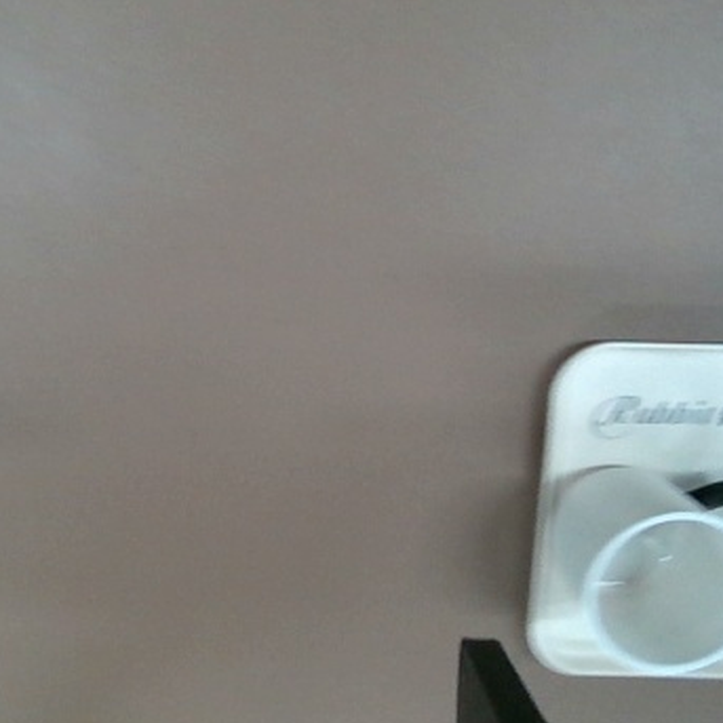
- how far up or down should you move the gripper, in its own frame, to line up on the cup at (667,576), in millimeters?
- 96 millimeters down.
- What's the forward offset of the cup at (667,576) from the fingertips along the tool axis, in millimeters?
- 342 millimeters.
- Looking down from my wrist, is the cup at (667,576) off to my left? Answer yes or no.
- No.
